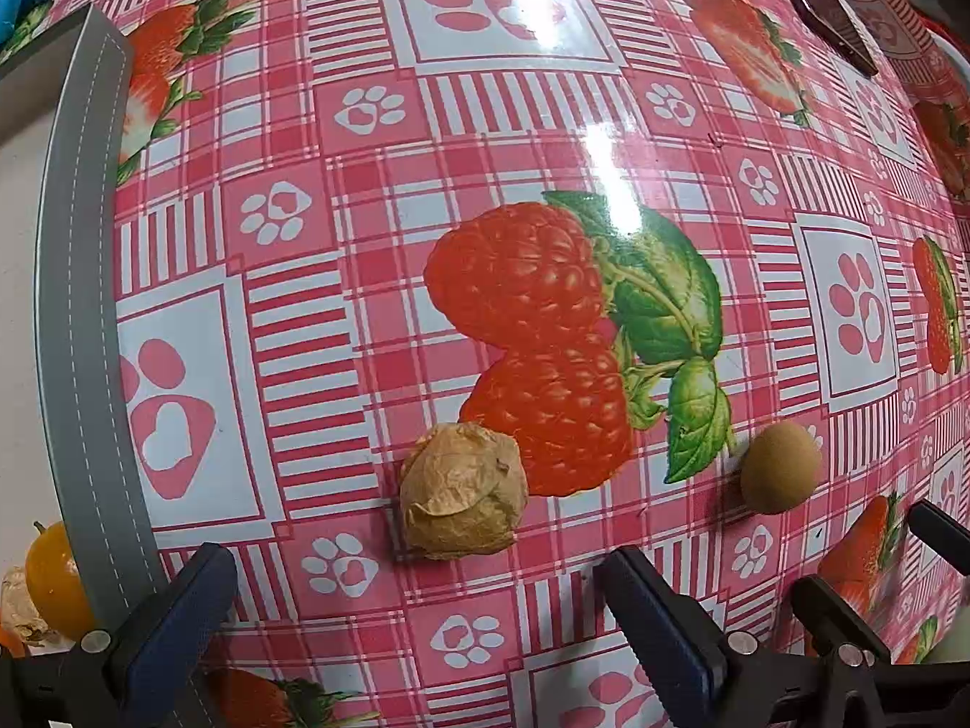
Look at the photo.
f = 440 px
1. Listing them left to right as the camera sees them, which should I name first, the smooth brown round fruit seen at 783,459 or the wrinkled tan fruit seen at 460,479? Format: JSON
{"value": "the wrinkled tan fruit"}
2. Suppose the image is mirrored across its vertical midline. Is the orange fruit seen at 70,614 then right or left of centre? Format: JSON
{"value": "right"}
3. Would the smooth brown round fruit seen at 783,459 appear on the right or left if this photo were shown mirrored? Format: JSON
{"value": "left"}
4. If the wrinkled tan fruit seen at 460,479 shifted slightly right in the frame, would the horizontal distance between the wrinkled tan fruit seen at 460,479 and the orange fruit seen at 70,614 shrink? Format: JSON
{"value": "no"}
